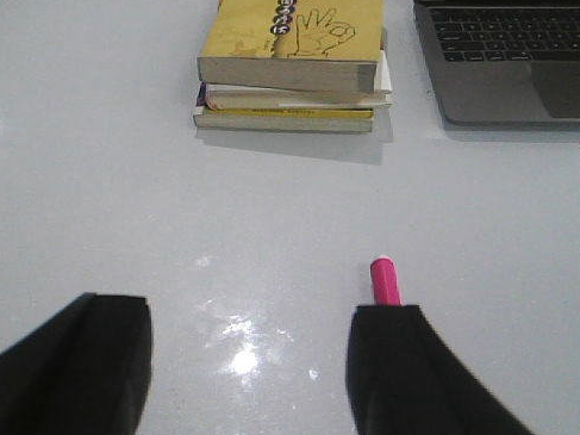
Let me know the depth of the spot at (95, 100).
(A) 234.1 centimeters
(B) 53.6 centimeters
(C) 112.0 centimeters
(D) 25.7 centimeters
=> B
Find the difference in distance from the camera, the spot at (291, 250) versus the spot at (484, 376).
(A) 1.6 centimeters
(B) 0.8 centimeters
(C) 3.1 centimeters
(D) 6.2 centimeters
=> D
distance camera the spot at (5, 432)
(A) 14.1 centimeters
(B) 7.2 centimeters
=> B
I want to know how far the spot at (41, 78) is from the camera.
(A) 34.8 centimeters
(B) 56.1 centimeters
=> B
Which object has the greater depth, the spot at (52, 309) or the spot at (244, 202)?
(A) the spot at (52, 309)
(B) the spot at (244, 202)
=> B
How far is it from the spot at (291, 250) over to the spot at (52, 309)?
(A) 7.9 centimeters
(B) 3.8 centimeters
(C) 16.5 centimeters
(D) 34.4 centimeters
=> C
Tell me the distance between the spot at (244, 202) and the spot at (95, 100).
(A) 19.7 centimeters
(B) 33.1 centimeters
(C) 11.7 centimeters
(D) 55.8 centimeters
=> A
